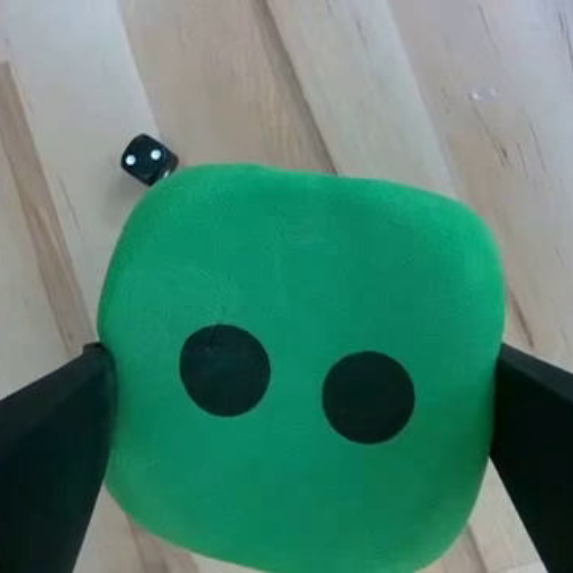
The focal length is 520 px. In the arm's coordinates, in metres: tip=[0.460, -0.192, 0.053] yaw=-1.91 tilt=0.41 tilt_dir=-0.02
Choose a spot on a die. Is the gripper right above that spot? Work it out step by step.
Die: at (300, 366)
Going straight down, the gripper lands at: (309, 373)
Gap right in the image ≈ -0.001 m
Gap up in the image ≈ 0.003 m
Image right, in the arm's axes = (cos(yaw), sin(yaw)) = (cos(-1.91), sin(-1.91)) = (-0.333, -0.943)
Image up, in the arm's axes = (-sin(yaw), cos(yaw)) = (0.943, -0.333)
Move = gap right * image right + gap up * image up = -0.001 * (-0.333, -0.943) + 0.003 * (0.943, -0.333) = (0.003, 0.000) m
New position = tip + move = (0.460, -0.192) + (0.003, 0.000) = (0.463, -0.192) m
Distance to move = sqrt(0.003^2 + 0.000^2) = 0.003 m
Lined up (within 0.02 m)? 0.003 < 0.02, so yes
